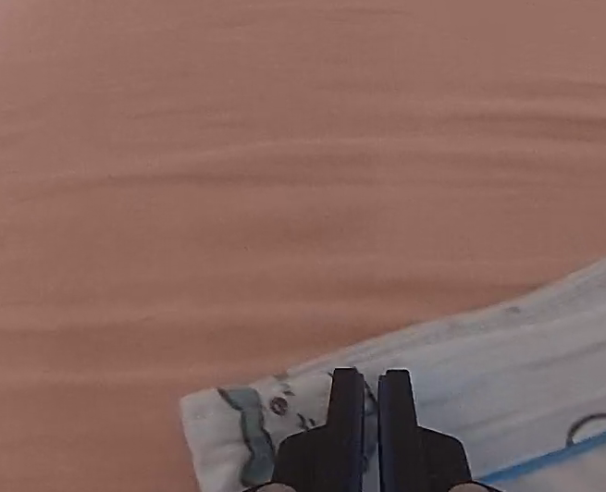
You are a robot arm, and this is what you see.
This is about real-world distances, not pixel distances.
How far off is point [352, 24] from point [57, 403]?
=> 0.174 m
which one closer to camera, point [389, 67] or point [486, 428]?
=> point [486, 428]
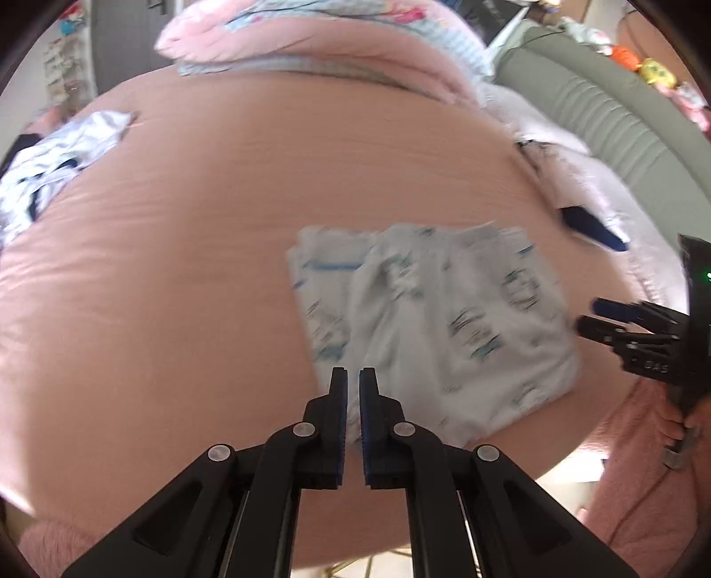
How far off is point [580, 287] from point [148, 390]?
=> 0.482 m
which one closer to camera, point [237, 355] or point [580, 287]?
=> point [237, 355]
